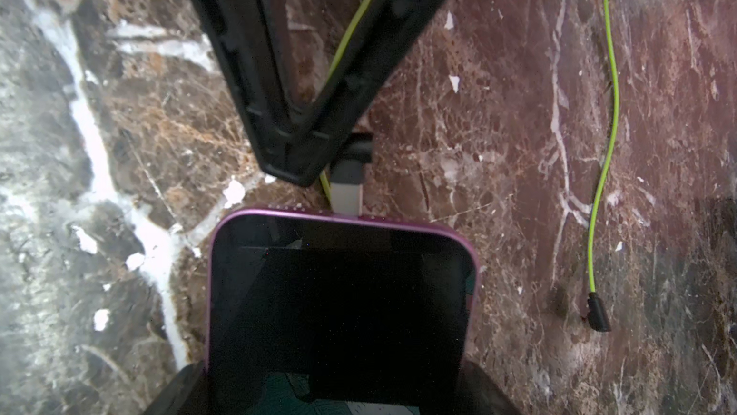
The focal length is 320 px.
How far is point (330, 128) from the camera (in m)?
0.069
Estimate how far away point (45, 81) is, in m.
0.100
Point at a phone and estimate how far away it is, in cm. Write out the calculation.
Pixel: (339, 307)
Endpoints: (207, 340), (463, 349)
Size in pixels = sqrt((463 - 207)^2 + (349 - 340)^2) = 256 px
Actual size ≈ 6.9 cm
Distance = focal length * actual size / size in pixels = 320 * 6.9 / 256 = 8.6 cm
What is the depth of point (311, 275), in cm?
8.5
